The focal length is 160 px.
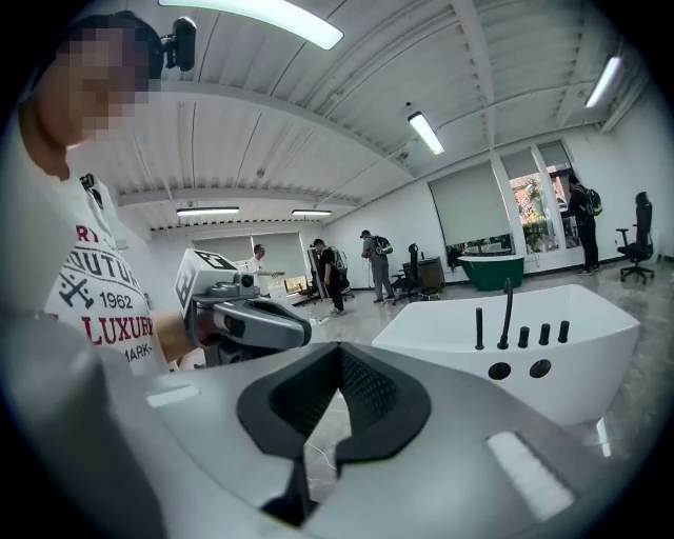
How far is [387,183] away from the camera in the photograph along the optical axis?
3743 millimetres

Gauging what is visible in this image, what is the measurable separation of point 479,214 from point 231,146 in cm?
458.7

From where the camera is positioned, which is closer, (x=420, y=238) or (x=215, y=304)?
(x=215, y=304)

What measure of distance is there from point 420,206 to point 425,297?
85.95 inches

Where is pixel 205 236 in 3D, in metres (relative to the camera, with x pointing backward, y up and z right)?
(-3.556, 0.824, -3.738)

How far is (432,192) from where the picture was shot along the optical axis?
3.30 meters

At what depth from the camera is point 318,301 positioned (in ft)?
16.28

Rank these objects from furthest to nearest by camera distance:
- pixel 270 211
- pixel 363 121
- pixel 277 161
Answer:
pixel 270 211, pixel 277 161, pixel 363 121

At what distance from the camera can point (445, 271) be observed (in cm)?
332.5

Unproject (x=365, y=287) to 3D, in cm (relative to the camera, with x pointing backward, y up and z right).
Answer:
(-503.8, -70.3, 79.2)

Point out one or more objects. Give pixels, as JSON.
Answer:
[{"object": "tub", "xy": [600, 315]}]

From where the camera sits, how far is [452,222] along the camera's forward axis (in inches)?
124.30

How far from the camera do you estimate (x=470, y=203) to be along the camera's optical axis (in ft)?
9.18

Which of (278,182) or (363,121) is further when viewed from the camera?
(278,182)

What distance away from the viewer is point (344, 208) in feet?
16.06

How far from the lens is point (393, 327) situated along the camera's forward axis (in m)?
1.05

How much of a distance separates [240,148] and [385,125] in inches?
79.50

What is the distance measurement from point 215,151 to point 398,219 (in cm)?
400.7
